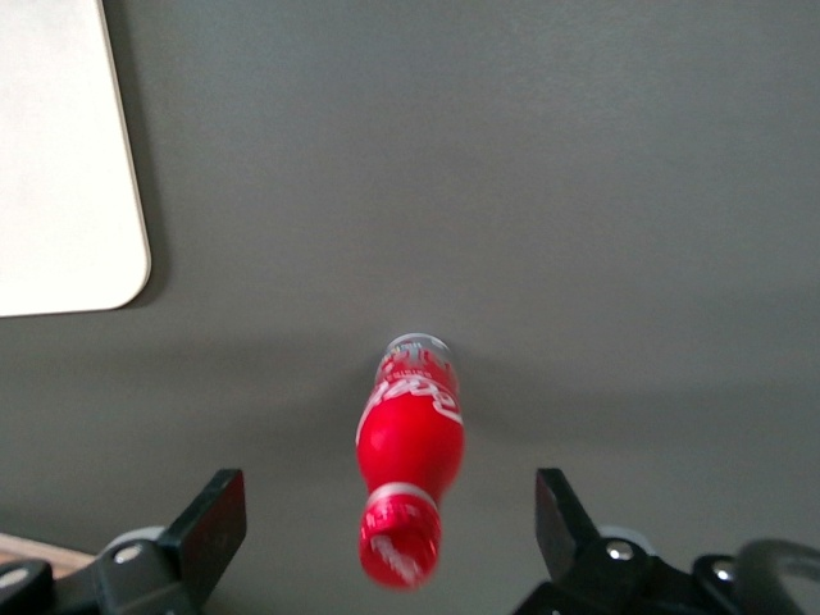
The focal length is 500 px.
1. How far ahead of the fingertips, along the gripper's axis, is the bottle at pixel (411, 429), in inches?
1.5in.
